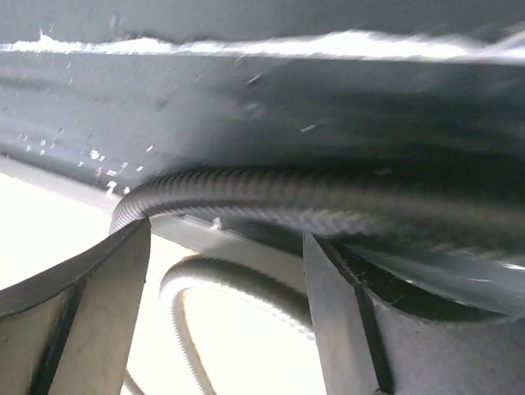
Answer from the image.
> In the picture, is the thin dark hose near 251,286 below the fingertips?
Yes.
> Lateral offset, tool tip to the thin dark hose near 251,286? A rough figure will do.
1 centimeter right.
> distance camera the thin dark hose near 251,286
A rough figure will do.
Roughly 15 centimeters.
